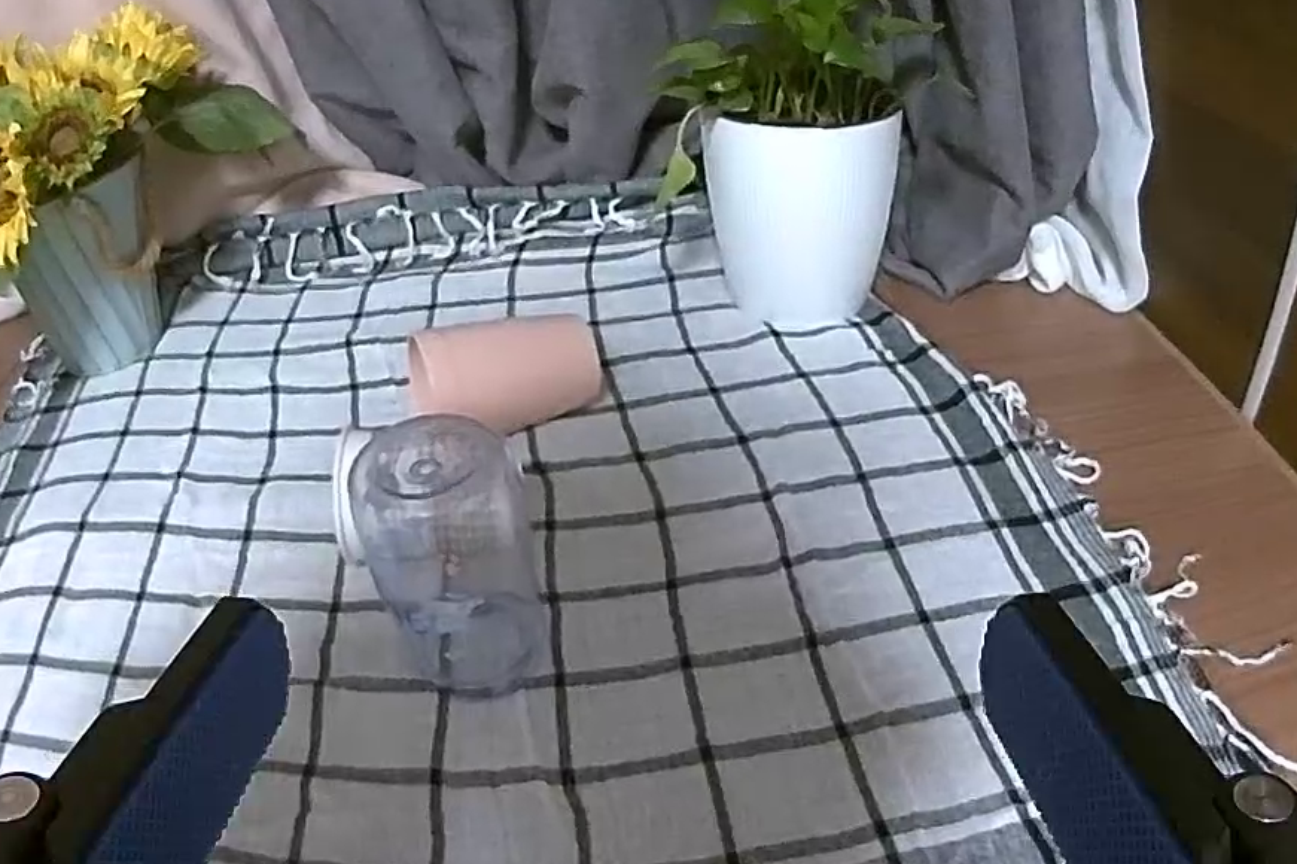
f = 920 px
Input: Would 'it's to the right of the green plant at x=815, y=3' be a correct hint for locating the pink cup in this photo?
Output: no
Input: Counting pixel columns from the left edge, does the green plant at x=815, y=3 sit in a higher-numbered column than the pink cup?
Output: yes
